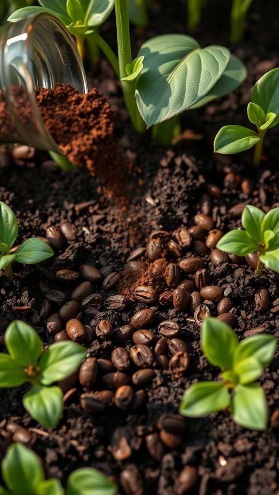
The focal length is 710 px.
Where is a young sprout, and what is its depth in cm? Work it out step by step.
Position in the image: (232, 376)
Endpoints: (234, 331), (235, 420)
Apparent span = √((235 - 234)² + (420 - 331)²) = 89 px
True span ≈ 4.0 cm
Distance = focal length · true span / apparent span = 710 · 4.0 / 89 = 31.9 cm
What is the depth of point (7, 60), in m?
0.35
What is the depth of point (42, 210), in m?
0.43
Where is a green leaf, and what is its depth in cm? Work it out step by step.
Position in the image: (176, 76)
Endpoints: (138, 108), (219, 46)
Apparent span = √((219 - 138)² + (108 - 46)²) = 102 px
True span ≈ 5.7 cm
Distance = focal length · true span / apparent span = 710 · 5.7 / 102 = 39.7 cm
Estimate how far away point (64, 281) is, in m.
0.39
